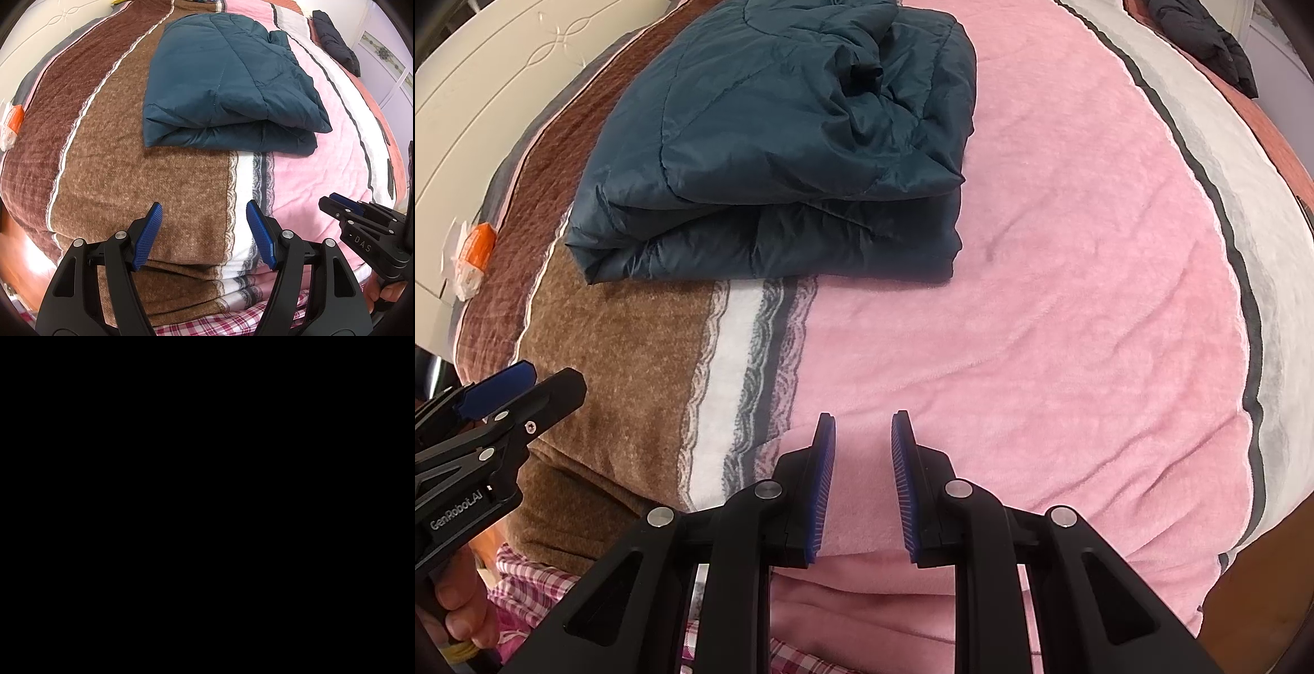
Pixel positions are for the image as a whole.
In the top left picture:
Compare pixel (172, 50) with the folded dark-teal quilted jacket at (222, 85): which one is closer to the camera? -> folded dark-teal quilted jacket at (222, 85)
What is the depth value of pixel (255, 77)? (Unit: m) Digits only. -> 0.155
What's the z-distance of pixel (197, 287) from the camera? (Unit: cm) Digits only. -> 18.6
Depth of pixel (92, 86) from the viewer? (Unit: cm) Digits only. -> 26.7
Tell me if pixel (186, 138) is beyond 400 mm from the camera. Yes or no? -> No
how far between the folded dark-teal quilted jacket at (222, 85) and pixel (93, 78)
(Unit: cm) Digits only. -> 35.8
